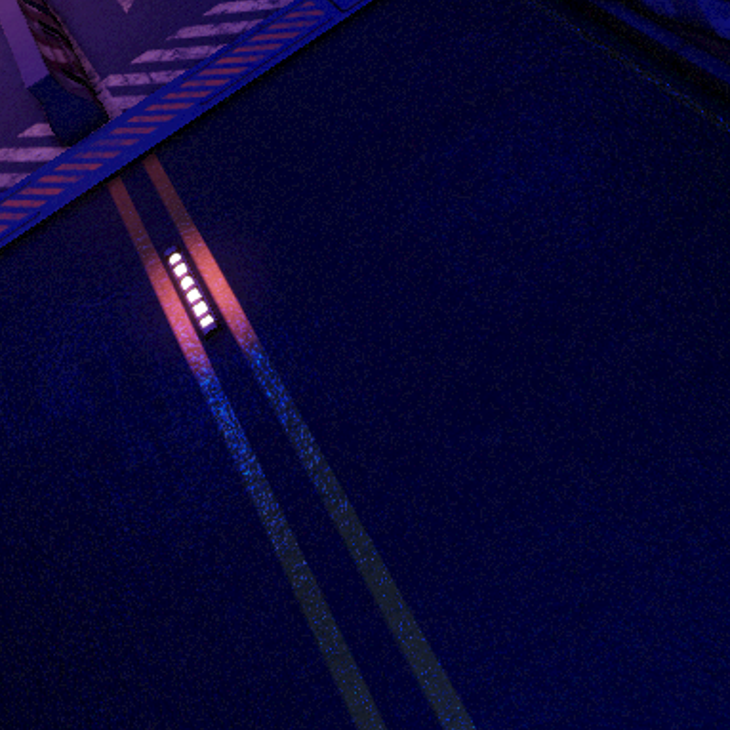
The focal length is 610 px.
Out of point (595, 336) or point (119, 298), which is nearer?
point (595, 336)

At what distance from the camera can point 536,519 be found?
428cm

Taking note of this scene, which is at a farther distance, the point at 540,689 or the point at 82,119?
the point at 82,119

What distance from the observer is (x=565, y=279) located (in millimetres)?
4832

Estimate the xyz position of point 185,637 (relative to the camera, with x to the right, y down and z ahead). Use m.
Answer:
(-1.28, 1.92, 4.77)

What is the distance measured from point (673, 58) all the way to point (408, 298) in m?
3.32

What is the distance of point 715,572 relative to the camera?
384 cm

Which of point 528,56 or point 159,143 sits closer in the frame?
point 528,56

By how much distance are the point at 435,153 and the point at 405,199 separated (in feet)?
1.93

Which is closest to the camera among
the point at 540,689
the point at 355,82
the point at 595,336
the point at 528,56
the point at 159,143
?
the point at 540,689

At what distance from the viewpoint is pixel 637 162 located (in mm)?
5002

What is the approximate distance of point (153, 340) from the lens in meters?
5.92

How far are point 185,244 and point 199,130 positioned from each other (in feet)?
5.33

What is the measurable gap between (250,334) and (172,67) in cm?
432

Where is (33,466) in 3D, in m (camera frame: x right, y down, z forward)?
(-2.96, 0.85, 5.80)

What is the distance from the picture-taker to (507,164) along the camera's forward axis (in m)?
5.41

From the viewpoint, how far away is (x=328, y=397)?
5.12 metres

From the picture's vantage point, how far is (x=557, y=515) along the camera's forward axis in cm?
424

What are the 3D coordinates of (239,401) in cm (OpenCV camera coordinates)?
(-106, 27, 537)

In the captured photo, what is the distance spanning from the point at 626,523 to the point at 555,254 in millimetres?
2130

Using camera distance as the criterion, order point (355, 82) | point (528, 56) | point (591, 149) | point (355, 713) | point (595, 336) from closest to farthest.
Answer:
point (355, 713), point (595, 336), point (591, 149), point (528, 56), point (355, 82)

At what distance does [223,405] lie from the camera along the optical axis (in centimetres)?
540

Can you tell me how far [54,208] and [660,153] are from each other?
6466 mm
